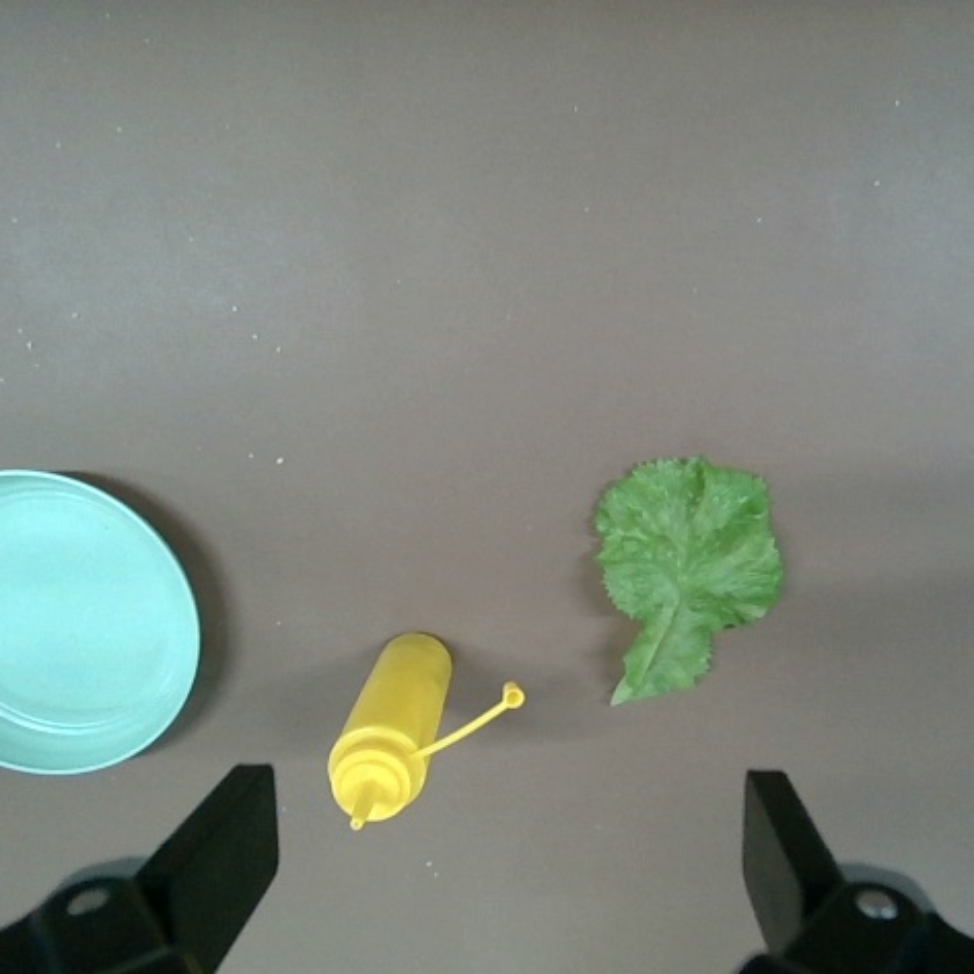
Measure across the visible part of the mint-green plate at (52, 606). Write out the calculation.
Physical size ≈ 19.5 cm
Edges: (53, 474), (53, 773)
Size in pixels = 773 - 474 = 299 px
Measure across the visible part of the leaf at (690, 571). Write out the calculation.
Physical size ≈ 14.2 cm
Edges: (679, 460), (702, 679)
Size in pixels = sqrt((702 - 679)^2 + (679 - 460)^2) = 220 px
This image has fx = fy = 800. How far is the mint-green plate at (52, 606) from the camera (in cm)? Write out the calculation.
Depth = focal length * physical size / size in pixels = 800 * 19.5 / 299 = 52.2 cm
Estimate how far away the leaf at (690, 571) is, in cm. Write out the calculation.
Depth = focal length * physical size / size in pixels = 800 * 14.2 / 220 = 51.6 cm
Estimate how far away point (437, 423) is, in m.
0.495
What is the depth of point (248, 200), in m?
0.469
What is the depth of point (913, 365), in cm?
49.0
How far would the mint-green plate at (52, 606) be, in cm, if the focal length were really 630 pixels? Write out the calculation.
Depth = focal length * physical size / size in pixels = 630 * 19.5 / 299 = 41.1 cm
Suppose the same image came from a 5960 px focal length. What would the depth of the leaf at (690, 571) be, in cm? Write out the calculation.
Depth = focal length * physical size / size in pixels = 5960 * 14.2 / 220 = 384.7 cm
